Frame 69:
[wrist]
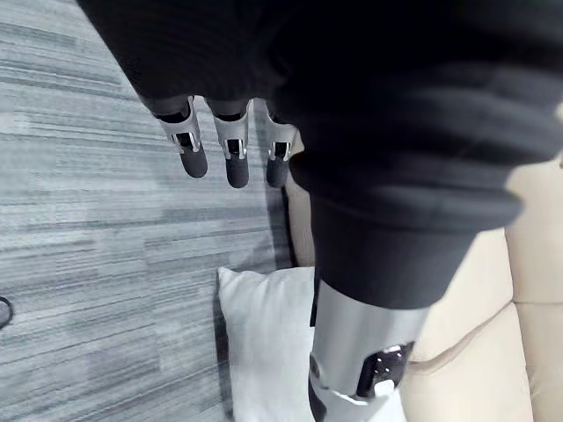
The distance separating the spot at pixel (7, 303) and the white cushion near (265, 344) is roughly 43.4 cm.
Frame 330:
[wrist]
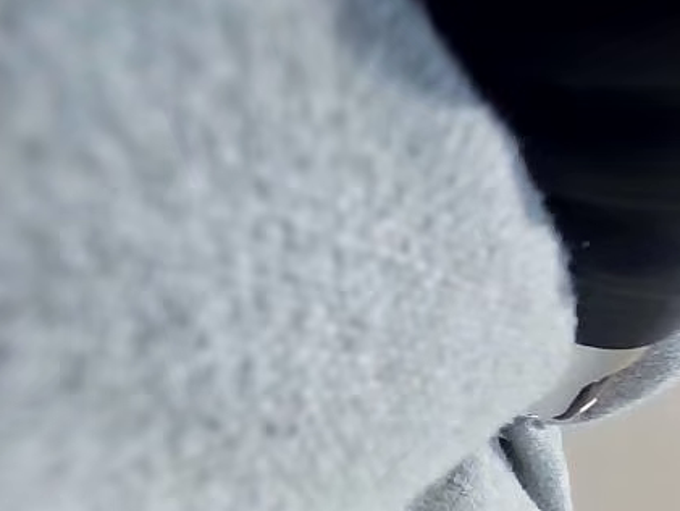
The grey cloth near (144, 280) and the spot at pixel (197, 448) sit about 2.0 cm from each other.
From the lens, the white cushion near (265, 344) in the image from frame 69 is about 53.1 cm away.
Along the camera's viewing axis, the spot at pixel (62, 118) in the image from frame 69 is 49.0 cm out.
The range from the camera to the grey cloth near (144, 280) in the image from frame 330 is 4.9 cm.
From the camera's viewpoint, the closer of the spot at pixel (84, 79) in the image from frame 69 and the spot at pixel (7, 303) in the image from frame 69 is the spot at pixel (7, 303) in the image from frame 69.
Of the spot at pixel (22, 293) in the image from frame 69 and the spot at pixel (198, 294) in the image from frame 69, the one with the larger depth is the spot at pixel (198, 294) in the image from frame 69.
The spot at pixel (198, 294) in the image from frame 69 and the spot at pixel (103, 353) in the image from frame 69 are 18.9 cm apart.
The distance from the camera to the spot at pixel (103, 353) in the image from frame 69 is 48.6 cm.
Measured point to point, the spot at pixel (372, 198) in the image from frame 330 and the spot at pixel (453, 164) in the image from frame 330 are 1.2 cm apart.
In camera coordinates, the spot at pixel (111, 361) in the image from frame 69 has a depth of 49.1 cm.
